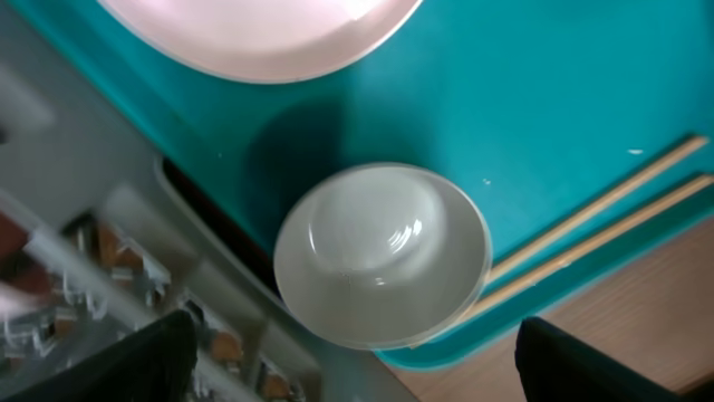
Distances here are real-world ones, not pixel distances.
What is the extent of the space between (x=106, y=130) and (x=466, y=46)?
0.19 m

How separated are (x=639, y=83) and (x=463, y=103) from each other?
109mm

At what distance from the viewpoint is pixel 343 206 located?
0.23 m

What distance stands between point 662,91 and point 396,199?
0.18 meters

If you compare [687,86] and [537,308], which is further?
[537,308]

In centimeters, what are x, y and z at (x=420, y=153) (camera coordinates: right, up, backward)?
(3.8, 3.0, -22.6)

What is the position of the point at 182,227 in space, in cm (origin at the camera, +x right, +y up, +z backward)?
(-9.1, -1.3, -18.6)

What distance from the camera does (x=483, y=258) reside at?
8.02 inches

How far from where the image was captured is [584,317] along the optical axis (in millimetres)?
299

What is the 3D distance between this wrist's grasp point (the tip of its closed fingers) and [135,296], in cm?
10.1

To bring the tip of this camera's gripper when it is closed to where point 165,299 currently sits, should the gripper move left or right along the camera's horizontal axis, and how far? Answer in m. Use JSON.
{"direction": "left", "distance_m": 0.083}

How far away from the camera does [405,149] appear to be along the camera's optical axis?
0.735 ft

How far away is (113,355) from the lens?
0.221 ft

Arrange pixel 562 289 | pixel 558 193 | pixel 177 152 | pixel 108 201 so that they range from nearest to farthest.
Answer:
pixel 108 201, pixel 177 152, pixel 558 193, pixel 562 289

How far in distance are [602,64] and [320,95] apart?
0.548ft

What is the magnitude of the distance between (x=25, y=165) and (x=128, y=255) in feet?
0.16

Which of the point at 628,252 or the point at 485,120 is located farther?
the point at 628,252

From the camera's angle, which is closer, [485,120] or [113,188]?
[113,188]

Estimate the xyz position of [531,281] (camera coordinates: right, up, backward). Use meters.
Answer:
(0.129, -0.060, -0.269)

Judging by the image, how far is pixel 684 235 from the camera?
0.27m

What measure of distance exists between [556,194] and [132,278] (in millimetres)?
250

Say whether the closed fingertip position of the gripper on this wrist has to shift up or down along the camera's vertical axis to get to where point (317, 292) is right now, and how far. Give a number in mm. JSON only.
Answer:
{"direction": "down", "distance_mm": 24}

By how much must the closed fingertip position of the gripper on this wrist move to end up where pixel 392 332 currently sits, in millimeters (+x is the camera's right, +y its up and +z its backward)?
(22, -49, -136)

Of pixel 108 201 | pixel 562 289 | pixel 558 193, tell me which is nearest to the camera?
pixel 108 201

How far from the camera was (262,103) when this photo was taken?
20.6 cm

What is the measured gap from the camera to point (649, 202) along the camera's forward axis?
0.824 feet

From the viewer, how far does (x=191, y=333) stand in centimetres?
9.4
